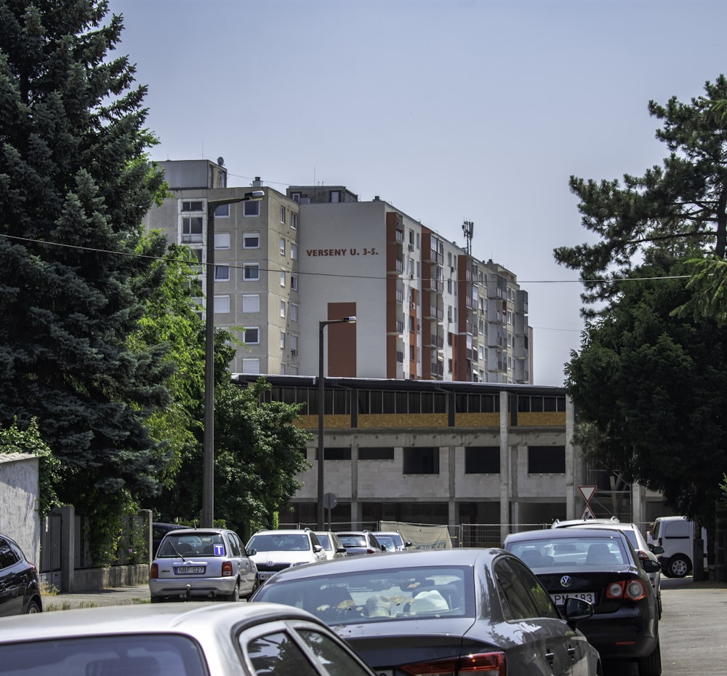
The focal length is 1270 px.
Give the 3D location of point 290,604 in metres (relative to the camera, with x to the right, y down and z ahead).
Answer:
(-0.40, 1.47, 7.03)

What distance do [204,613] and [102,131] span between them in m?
28.8

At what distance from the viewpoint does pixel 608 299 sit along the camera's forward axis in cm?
5144

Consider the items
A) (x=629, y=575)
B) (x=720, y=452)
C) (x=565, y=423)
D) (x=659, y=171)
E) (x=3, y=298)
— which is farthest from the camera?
(x=565, y=423)

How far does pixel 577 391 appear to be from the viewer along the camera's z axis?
43.4 m

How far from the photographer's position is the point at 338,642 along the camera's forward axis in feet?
14.6

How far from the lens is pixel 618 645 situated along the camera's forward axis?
38.2 feet

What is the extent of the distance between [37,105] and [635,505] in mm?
50765

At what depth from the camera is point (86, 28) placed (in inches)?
1249

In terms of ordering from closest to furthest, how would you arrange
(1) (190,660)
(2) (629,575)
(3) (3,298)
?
1. (1) (190,660)
2. (2) (629,575)
3. (3) (3,298)

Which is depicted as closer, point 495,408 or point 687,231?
point 687,231

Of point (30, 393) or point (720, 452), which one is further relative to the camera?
point (720, 452)

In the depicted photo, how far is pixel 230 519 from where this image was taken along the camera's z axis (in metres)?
46.7

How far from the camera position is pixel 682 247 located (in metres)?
52.5

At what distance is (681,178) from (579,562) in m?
36.0

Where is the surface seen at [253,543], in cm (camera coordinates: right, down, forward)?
(-254, 473, 2941)

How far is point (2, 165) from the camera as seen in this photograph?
29.2 metres

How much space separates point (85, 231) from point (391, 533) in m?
15.9

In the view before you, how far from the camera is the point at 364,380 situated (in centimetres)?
7944

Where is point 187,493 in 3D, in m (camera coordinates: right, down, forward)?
(-6.68, 5.90, 48.31)

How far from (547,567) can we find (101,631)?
8953 mm

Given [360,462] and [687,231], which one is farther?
[360,462]

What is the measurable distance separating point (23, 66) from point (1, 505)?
38.6 feet
